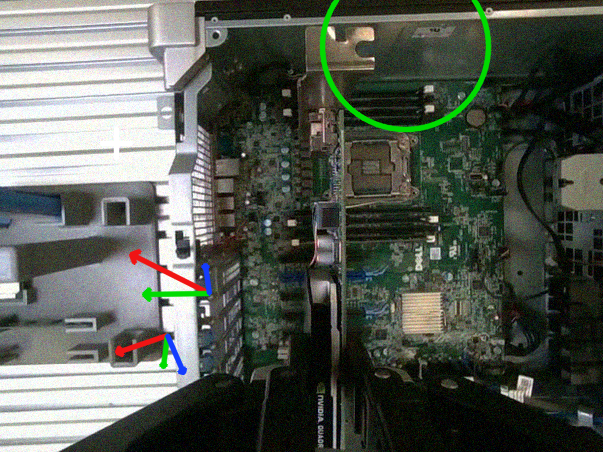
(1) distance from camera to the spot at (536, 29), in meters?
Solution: 0.286
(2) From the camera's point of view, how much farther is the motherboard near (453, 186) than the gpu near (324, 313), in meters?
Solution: 0.254
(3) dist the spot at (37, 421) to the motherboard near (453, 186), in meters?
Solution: 0.553
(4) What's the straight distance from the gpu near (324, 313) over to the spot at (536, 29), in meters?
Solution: 0.280
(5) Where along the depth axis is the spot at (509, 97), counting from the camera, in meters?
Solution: 0.409
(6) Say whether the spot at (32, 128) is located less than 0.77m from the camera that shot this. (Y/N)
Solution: Y
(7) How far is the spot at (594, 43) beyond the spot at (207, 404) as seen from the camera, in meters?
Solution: 0.221
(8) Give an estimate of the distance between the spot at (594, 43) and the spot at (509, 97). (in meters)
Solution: 0.094
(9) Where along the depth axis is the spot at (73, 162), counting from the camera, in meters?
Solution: 0.437
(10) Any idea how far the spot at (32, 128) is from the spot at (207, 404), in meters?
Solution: 0.471
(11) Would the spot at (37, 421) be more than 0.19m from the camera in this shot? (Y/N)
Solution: Y
